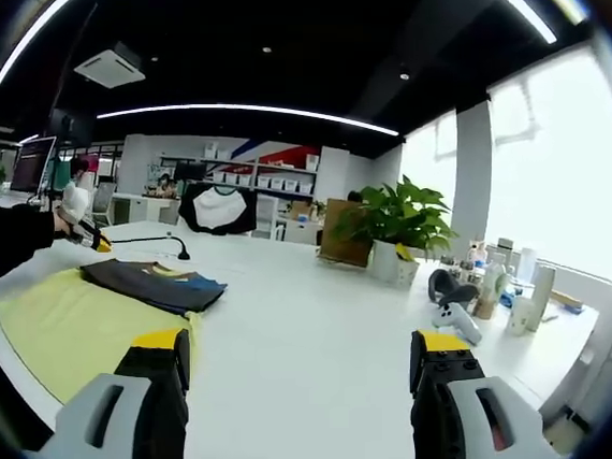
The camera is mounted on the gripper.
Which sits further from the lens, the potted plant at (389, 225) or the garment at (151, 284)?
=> the potted plant
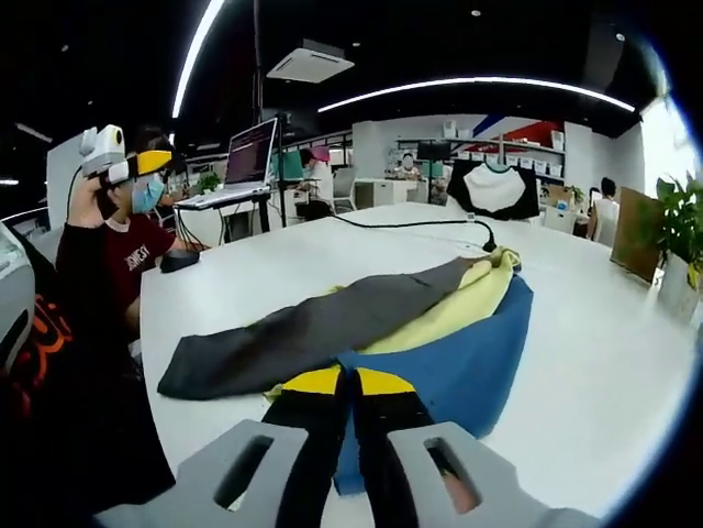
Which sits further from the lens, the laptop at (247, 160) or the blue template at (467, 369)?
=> the laptop
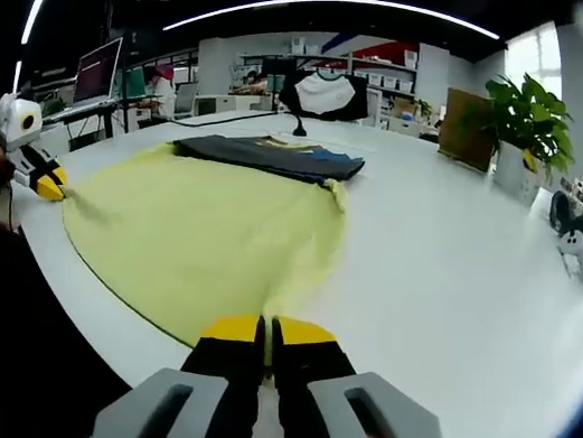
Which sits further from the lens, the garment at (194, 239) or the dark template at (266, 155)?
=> the dark template
